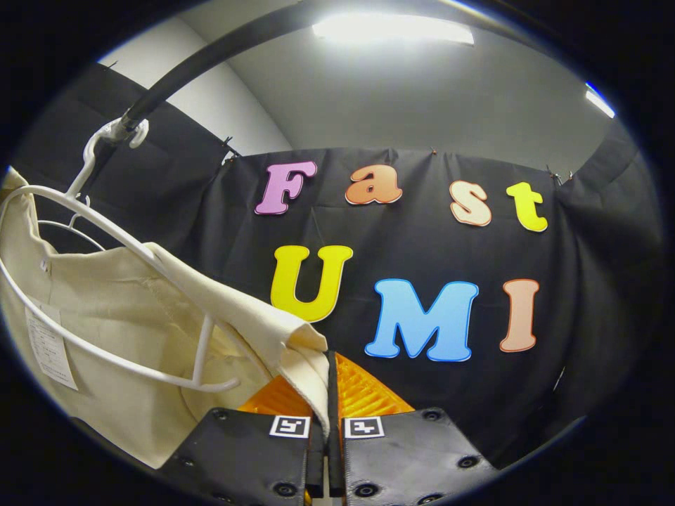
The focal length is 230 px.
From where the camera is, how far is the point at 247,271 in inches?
32.58

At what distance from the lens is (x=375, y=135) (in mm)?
2269

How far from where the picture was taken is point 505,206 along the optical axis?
68.8 cm

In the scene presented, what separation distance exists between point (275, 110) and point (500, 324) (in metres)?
3.04

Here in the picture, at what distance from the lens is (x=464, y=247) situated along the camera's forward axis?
0.68 metres

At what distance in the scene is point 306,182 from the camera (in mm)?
959

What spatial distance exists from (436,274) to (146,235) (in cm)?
127.4

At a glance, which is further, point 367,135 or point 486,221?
point 367,135

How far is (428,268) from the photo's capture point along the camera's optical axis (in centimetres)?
68.2

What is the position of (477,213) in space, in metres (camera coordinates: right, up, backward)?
(0.522, 0.170, -0.713)

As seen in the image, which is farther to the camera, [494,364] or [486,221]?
[486,221]

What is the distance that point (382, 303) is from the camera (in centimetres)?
66.7

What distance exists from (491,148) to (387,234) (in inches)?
89.98

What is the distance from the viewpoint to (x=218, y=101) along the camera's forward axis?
5.224 ft

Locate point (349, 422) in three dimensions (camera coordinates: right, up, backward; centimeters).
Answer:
(0.5, -7.2, -6.2)

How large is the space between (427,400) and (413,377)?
0.365 ft

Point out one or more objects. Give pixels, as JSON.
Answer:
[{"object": "white plastic hanger", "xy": [107, 351]}]

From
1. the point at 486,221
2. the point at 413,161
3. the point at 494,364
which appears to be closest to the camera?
the point at 494,364
